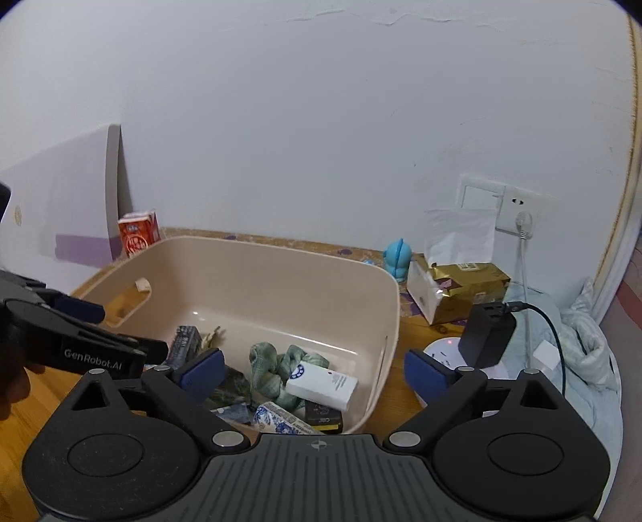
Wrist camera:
Input: Work out how far pixel 111,64 is from the camera's viewpoint. (Unit: cm)
Output: 46 centimeters.
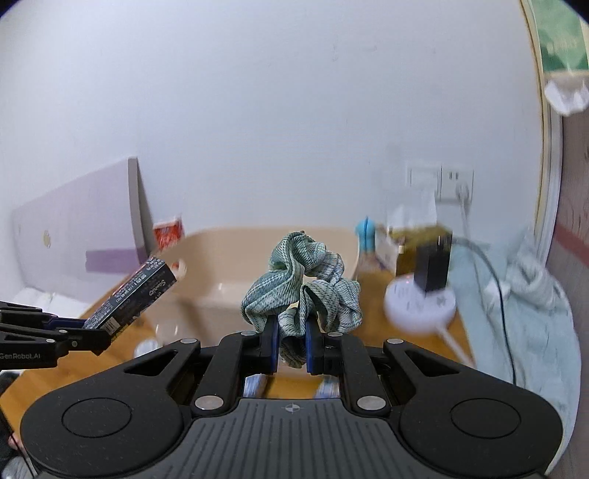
Input: Work out how far pixel 270,362 is from the camera's viewpoint. (Unit: cm)
Output: 9 centimeters.
